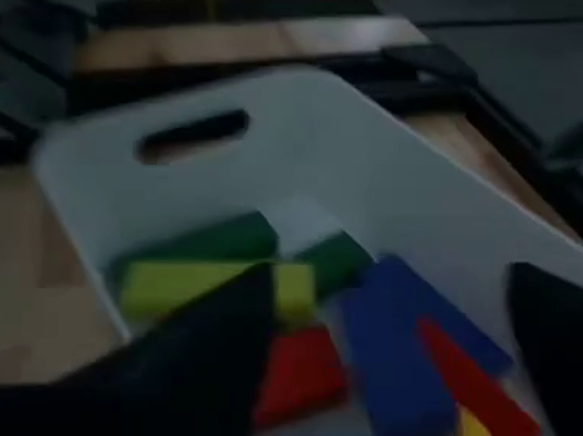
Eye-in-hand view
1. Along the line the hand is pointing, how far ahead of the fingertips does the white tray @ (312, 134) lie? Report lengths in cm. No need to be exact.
15 cm or so.
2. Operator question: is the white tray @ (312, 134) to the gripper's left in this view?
yes
